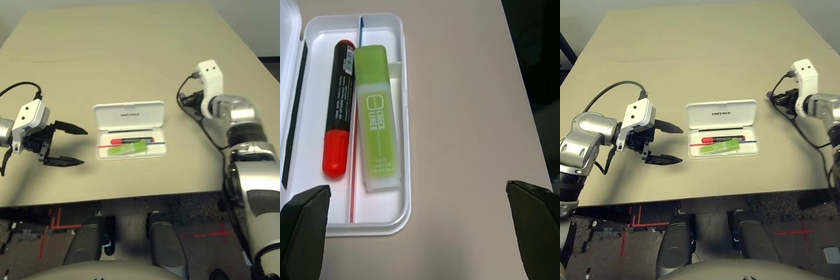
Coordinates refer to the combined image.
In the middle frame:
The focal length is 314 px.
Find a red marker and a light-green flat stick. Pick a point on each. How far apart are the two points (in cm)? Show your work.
Red marker: pixel (338, 111), depth ≈ 22.9 cm
Light-green flat stick: pixel (376, 118), depth ≈ 22.4 cm
Offset in the image plane ≈ 3.0 cm
Depth offset = 22.9 − 22.4 = 0.5 cm
Distance = √(offset in the image plane² + depth offset²) = √(3.0² + 0.5²) = 3.0 cm
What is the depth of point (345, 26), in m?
0.282
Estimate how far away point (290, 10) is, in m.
0.263
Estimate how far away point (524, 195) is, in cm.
10.8
